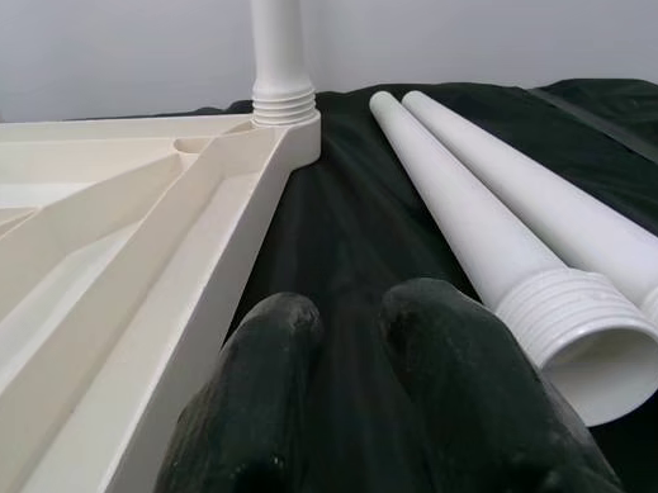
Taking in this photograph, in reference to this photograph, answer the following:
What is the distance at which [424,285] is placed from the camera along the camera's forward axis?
0.091 meters

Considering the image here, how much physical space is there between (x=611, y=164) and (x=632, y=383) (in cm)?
21.9

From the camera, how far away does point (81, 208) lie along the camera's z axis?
10.45 inches

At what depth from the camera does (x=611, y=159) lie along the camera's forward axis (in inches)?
13.00

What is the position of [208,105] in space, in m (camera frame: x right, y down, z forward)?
(-0.122, -0.142, 0.514)

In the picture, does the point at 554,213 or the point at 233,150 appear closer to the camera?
the point at 554,213

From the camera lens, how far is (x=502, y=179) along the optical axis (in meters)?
0.248

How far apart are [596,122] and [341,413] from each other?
1.109 ft

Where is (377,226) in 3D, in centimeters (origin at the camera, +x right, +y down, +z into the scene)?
(2.5, -1.1, 26.9)

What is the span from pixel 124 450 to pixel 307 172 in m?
0.249

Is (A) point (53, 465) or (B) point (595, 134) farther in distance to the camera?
(B) point (595, 134)

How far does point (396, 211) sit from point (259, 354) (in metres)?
0.222

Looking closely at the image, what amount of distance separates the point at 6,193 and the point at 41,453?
0.895 ft

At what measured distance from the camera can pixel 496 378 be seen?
0.211 feet

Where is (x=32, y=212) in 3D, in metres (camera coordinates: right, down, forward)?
(-0.146, -0.017, 0.244)

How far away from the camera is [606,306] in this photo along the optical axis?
0.457 feet

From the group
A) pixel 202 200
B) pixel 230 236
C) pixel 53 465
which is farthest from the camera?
pixel 202 200

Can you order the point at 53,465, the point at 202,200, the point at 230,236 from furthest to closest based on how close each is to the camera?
the point at 202,200 > the point at 230,236 > the point at 53,465

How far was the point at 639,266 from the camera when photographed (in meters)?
0.164

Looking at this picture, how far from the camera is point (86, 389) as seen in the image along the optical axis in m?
0.169

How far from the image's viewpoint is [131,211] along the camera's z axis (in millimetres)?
291

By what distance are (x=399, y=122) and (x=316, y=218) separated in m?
0.118
